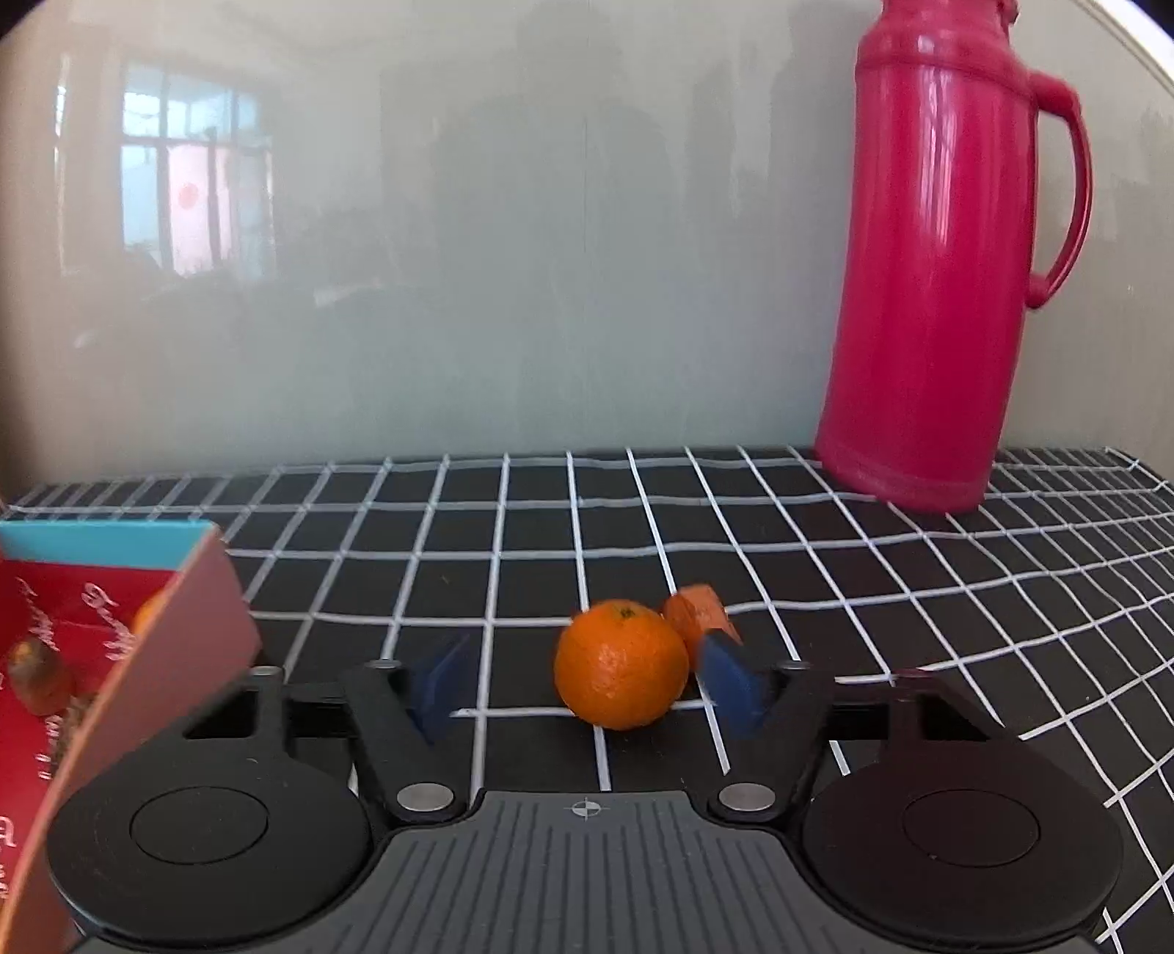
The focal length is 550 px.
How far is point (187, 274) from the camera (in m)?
0.300
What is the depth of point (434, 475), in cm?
33.0
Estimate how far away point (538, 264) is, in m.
0.333
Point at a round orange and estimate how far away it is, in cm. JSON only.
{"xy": [621, 664], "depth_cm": 15.8}
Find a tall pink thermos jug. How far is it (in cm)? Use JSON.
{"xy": [939, 282], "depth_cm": 24.9}
